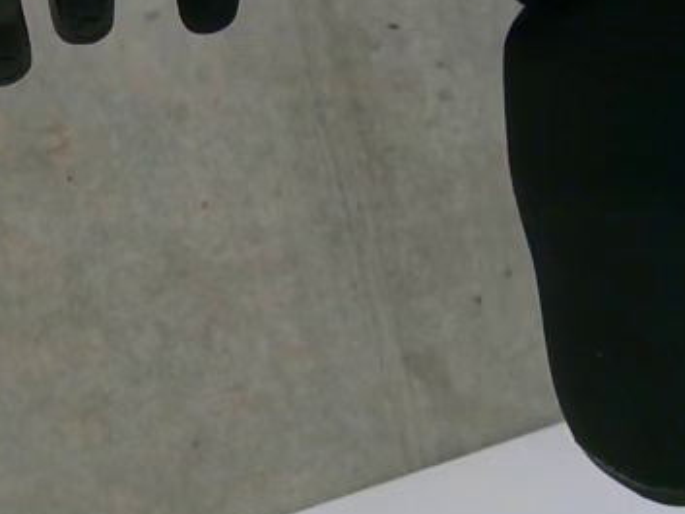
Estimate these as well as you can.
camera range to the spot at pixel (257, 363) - 72.4 centimeters
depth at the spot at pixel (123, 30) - 66.2 centimeters
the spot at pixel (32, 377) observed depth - 66.6 centimeters
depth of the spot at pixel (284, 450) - 74.0 centimeters
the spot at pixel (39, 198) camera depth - 65.5 centimeters
